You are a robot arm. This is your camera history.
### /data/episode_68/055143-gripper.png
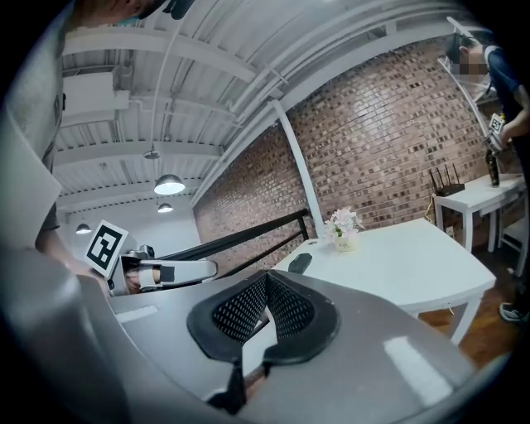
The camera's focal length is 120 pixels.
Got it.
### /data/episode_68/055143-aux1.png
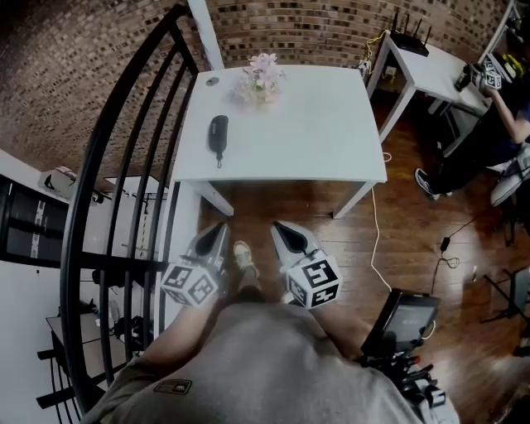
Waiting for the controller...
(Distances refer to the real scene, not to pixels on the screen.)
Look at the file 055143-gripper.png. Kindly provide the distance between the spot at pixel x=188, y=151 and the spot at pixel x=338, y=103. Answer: That's roughly 262 centimetres.
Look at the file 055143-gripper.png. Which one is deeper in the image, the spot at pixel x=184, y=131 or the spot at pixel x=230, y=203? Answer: That's the spot at pixel x=230, y=203.
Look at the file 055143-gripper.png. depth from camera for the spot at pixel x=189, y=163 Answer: I'd say 296 centimetres.
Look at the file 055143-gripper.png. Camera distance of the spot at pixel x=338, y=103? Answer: Depth: 104 centimetres.
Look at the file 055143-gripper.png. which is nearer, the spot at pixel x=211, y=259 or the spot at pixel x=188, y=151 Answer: Looks like the spot at pixel x=188, y=151.
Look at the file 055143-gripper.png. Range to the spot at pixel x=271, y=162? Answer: Roughly 184 centimetres.
